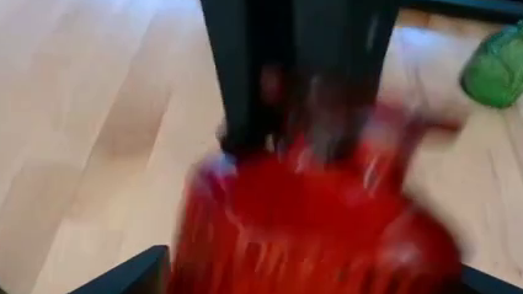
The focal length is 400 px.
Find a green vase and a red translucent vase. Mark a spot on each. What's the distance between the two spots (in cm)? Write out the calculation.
Green vase: pixel (506, 63), depth ≈ 38.4 cm
Red translucent vase: pixel (316, 268), depth ≈ 6.6 cm
Difference in the image plane ≈ 27.6 cm
Depth difference = 38.4 - 6.6 = 31.8 cm
Total distance = √(difference in the image plane² + depth difference²) = √(27.6² + 31.8²) = 42.1 cm
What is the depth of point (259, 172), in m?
0.07
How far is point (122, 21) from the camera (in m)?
0.42
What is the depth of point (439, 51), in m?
0.46
